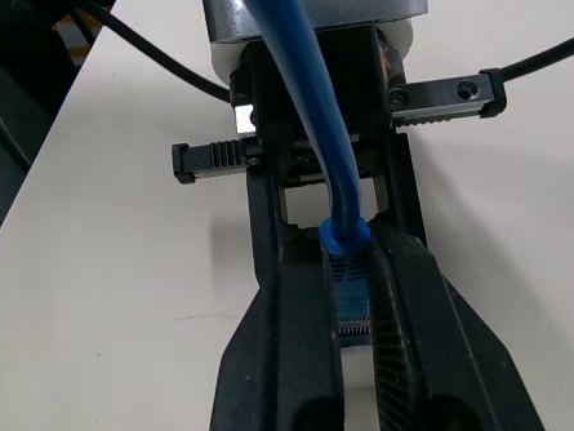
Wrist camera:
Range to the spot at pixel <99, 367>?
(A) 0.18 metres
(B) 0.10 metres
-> (A) 0.18 metres
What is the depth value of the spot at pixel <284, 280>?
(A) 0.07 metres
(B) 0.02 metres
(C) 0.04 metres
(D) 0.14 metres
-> (A) 0.07 metres
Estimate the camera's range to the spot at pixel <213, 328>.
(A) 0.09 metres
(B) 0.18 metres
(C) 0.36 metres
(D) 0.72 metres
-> (B) 0.18 metres
